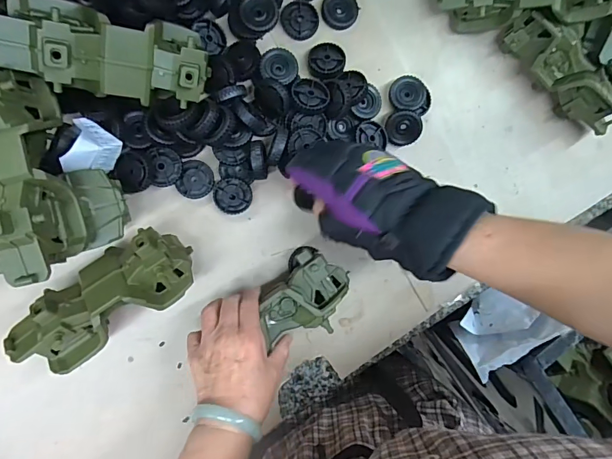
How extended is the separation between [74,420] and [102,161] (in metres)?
0.299

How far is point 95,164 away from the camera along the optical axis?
42.4cm

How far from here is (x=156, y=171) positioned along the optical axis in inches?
18.36

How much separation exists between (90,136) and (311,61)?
0.264 meters

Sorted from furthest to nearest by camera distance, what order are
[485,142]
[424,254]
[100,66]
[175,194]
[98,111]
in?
[485,142], [175,194], [98,111], [100,66], [424,254]

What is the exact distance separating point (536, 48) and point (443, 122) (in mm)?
141

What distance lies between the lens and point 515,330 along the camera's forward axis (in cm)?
48.3

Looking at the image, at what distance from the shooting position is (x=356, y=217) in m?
0.373

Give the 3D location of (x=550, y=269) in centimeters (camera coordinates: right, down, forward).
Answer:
(17.3, 2.8, 29.3)

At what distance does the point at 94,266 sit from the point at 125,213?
0.217ft

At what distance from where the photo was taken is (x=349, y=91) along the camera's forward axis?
0.483 m

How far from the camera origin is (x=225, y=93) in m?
0.463

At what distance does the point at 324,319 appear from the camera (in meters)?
0.467

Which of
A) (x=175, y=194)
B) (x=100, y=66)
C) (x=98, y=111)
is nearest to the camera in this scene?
(x=100, y=66)

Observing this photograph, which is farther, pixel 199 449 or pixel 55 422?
pixel 55 422

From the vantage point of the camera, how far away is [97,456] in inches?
18.92

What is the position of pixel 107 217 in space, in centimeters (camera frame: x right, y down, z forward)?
(-20.1, -1.2, 42.0)

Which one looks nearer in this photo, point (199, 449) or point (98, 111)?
point (199, 449)

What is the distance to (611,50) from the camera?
496 millimetres

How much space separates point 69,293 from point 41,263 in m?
0.072

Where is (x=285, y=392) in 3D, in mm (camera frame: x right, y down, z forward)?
(-24, 199, 509)

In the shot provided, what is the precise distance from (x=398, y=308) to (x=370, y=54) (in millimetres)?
327
